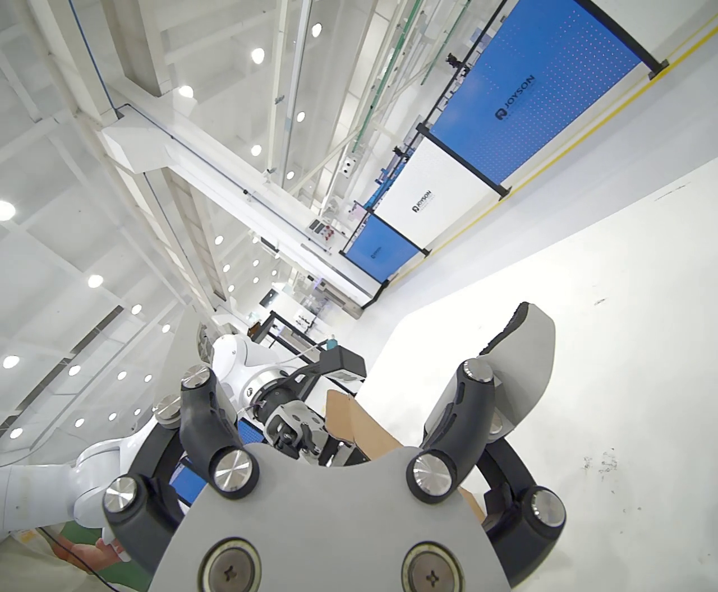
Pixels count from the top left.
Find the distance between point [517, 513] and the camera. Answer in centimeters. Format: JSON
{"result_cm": 6.6}
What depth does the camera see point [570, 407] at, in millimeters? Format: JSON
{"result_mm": 225}
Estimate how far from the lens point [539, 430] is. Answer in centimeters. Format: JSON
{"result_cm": 23.7}
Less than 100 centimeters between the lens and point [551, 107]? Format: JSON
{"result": false}
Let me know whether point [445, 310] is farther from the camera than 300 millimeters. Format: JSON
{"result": true}
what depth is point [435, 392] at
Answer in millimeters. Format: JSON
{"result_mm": 425}
